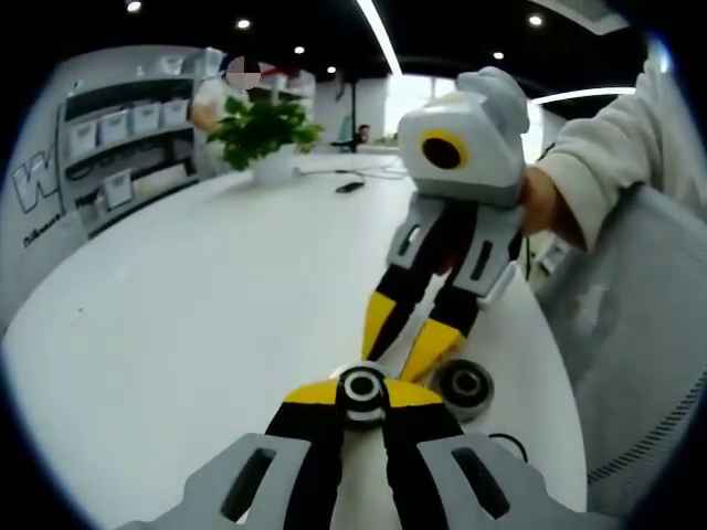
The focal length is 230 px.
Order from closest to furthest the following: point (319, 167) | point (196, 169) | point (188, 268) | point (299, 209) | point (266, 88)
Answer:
1. point (188, 268)
2. point (299, 209)
3. point (319, 167)
4. point (196, 169)
5. point (266, 88)

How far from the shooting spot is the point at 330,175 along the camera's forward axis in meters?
0.782

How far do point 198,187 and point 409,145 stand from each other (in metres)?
1.055

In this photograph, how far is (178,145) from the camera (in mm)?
1759

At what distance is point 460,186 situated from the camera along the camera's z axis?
129mm

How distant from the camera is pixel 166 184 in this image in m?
1.584

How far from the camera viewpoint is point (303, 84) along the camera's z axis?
10.374 ft

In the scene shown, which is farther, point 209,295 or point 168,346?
point 209,295

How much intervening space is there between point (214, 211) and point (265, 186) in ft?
0.783

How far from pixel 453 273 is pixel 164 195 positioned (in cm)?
252.0

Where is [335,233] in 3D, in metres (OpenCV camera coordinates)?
(-0.035, -0.055, 0.341)

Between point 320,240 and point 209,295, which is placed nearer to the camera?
point 209,295

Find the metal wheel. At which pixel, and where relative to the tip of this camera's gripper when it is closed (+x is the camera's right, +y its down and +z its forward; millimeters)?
[361, 384], offset (-2, 8, 10)

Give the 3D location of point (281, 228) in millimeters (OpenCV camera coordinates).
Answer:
(-127, -70, 363)

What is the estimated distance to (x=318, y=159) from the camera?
1.279 m

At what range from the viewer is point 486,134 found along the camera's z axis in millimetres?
90

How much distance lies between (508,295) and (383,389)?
0.640 feet

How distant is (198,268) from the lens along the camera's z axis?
0.839ft
